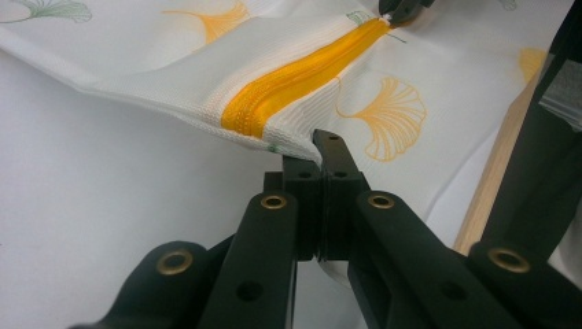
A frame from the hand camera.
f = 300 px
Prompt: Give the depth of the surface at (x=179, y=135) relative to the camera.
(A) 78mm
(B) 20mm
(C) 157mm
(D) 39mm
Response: C

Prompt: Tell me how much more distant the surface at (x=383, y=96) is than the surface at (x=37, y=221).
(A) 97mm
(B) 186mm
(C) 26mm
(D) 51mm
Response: D

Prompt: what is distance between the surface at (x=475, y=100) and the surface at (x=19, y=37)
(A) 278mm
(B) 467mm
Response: A

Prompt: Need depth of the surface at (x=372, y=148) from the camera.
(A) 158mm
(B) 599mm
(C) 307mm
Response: A

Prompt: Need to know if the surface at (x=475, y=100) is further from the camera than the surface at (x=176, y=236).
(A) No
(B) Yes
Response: B

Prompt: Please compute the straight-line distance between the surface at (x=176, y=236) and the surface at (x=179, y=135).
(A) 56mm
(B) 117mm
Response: A

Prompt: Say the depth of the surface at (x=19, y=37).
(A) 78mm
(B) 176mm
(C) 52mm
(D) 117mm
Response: B

